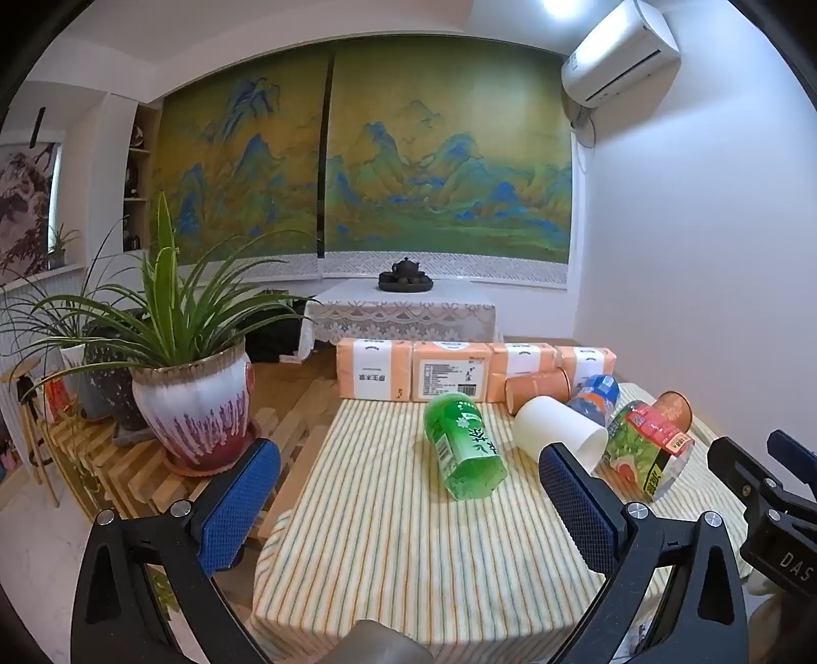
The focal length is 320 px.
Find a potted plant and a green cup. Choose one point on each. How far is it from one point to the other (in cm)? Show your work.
Potted plant: at (194, 403), depth ~ 26.1 cm
Green cup: at (464, 444), depth ~ 28.4 cm
Offset in the image plane ~ 27.2 cm
Depth offset = 28.4 - 26.1 = 2.3 cm
Straight-line distance = sqrt(offset in the image plane**2 + depth offset**2) = sqrt(27.2**2 + 2.3**2) = 27.3 cm
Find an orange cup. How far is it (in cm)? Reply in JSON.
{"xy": [538, 387], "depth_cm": 41.5}
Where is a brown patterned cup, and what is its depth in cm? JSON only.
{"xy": [673, 408], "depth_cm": 31.2}
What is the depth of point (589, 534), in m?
0.066
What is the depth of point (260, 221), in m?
1.687
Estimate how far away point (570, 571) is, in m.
0.190
